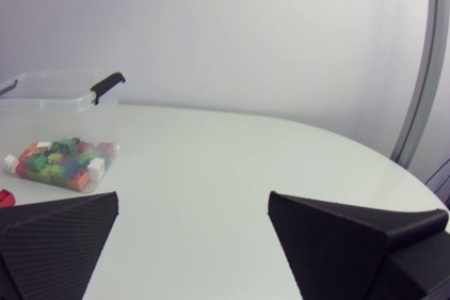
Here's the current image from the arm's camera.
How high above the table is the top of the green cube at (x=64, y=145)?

11.0 cm

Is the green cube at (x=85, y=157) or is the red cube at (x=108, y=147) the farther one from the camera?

The red cube

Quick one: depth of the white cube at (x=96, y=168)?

39.4 cm

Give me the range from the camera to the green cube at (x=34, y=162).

36.8 cm

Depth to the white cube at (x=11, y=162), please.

38.0 cm

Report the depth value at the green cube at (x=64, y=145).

33.6 cm

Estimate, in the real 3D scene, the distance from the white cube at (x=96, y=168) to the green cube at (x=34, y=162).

12.3 cm

